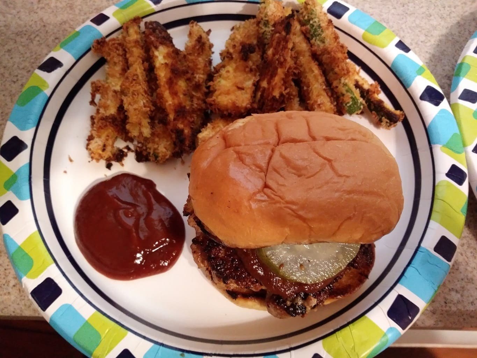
Of the burger at pixel (290, 208) and the burger patty at pixel (253, 290), the more distant from the viewpoint is the burger patty.
Physically, the pickle slice at pixel (308, 260) is about 4.8 centimeters in length.
The width across the burger at pixel (290, 208) works out to 10.4 centimeters.
